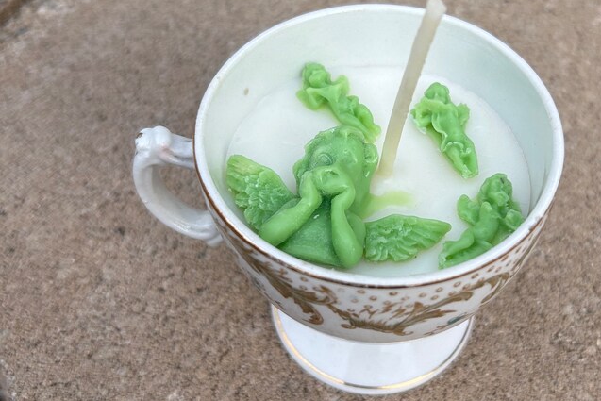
Prompt: Would the teacup rim go between two walls 40 millimetres apart?
Response: No.

Prompt: What's the end-to-end length of the green angel figurine at pixel [326, 206]?
Response: close to 53 millimetres

Prompt: Depth check: which is nearer the camera, the teacup foot or the teacup rim?
Response: The teacup rim sits closer.

Prompt: What distance separates the green angel figurine at pixel [326, 206] from the teacup rim at pixel [375, 278]?
Response: Looks like 25 millimetres.

Prompt: From end to end, how long is the candle?
Response: I make the candle about 75 millimetres.

Prompt: What's the depth to the candle?
Response: It's about 345 millimetres away.

